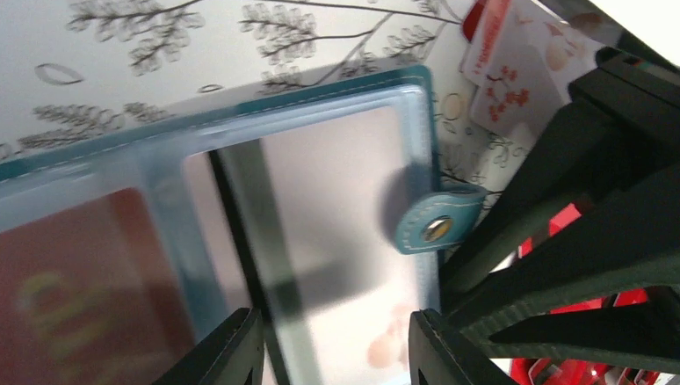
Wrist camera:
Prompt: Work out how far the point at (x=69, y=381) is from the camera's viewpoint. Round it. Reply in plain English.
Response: The point at (x=69, y=381) sits about 3 inches away.

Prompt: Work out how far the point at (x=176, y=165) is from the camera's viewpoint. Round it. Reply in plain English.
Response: The point at (x=176, y=165) sits about 3 inches away.

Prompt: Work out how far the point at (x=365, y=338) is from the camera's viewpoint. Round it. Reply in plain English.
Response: The point at (x=365, y=338) sits about 5 inches away.

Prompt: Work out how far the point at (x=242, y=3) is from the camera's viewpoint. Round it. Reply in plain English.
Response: The point at (x=242, y=3) sits about 3 inches away.

